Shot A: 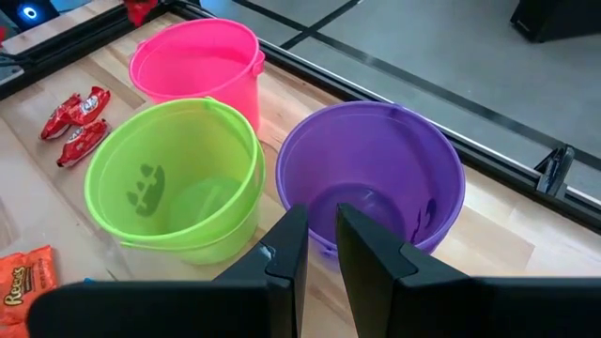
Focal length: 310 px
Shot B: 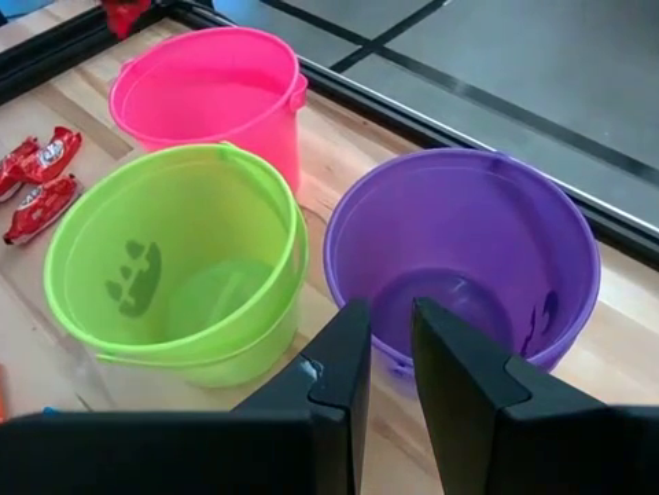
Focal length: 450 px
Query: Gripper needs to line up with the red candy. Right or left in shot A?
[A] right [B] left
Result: [B] left
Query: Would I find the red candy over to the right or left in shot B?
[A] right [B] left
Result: [B] left
